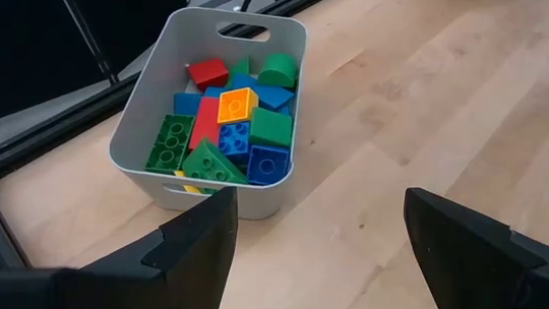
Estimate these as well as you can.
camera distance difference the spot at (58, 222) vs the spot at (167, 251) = 24 centimetres
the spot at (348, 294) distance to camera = 27 centimetres
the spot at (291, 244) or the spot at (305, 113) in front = the spot at (291, 244)
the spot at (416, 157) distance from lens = 35 centimetres
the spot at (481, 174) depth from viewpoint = 34 centimetres
